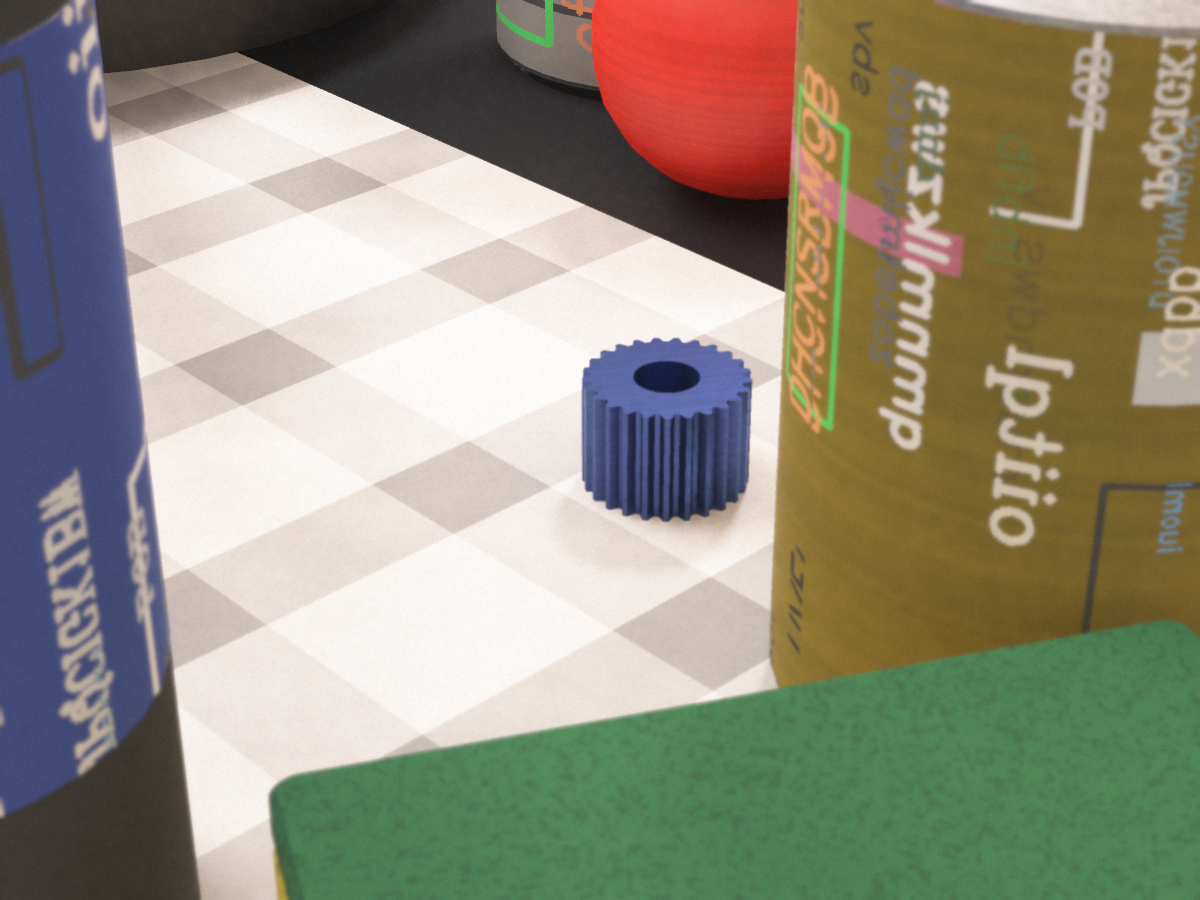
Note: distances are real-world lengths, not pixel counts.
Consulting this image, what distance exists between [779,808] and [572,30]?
28.9 cm

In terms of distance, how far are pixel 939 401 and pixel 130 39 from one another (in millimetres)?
296

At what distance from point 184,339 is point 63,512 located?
0.599 ft

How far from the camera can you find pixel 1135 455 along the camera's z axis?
24.1 centimetres

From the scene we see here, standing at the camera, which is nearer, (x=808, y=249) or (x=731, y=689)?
(x=808, y=249)

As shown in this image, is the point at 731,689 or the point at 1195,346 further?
the point at 731,689

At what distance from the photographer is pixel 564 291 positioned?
0.405m

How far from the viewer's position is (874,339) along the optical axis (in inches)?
9.85

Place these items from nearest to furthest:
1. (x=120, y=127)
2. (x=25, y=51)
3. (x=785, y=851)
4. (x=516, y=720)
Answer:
(x=25, y=51), (x=785, y=851), (x=516, y=720), (x=120, y=127)

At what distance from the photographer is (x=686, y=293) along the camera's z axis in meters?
0.405

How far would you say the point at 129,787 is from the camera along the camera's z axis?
231 mm

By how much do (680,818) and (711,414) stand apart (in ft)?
0.400

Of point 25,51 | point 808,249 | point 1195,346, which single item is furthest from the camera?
point 808,249

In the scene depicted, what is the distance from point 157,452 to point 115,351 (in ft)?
0.473

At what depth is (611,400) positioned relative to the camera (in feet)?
1.095

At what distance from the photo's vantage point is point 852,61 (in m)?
0.239

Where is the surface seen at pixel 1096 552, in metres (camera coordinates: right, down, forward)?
(0.055, 0.011, 0.248)

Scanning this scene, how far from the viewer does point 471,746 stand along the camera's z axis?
0.740ft

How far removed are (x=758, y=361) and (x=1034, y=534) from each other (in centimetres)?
13.8

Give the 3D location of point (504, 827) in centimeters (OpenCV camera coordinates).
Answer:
(-0.9, 3.6, 21.5)

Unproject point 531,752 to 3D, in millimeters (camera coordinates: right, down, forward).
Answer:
(-7, 30, 225)

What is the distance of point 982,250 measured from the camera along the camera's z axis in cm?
23.5

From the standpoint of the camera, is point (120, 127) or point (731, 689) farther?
point (120, 127)
